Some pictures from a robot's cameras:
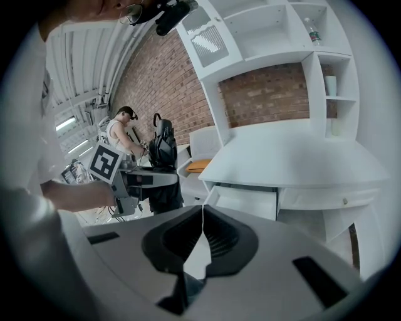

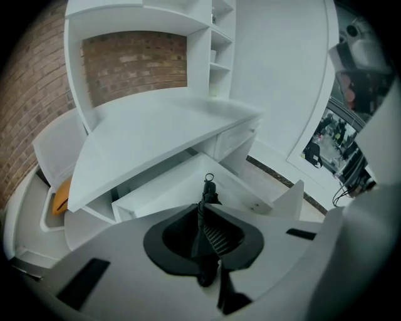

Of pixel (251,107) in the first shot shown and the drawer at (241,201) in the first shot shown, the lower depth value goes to the drawer at (241,201) in the first shot shown.
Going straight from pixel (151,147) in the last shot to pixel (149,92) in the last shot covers 58.1 centimetres.
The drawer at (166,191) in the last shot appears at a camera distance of 32.5 centimetres.
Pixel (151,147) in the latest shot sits 18.5 centimetres from the camera.
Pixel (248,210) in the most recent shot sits 28.6 centimetres from the camera.
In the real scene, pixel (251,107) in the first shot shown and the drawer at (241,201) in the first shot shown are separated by 74.9 centimetres, point to point.
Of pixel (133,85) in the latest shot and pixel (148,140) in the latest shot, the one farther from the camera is pixel (133,85) in the latest shot.
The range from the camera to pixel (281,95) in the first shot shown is 53.5 centimetres.
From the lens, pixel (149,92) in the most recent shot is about 50.8 centimetres away.
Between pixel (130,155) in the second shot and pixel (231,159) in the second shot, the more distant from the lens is pixel (231,159) in the second shot.
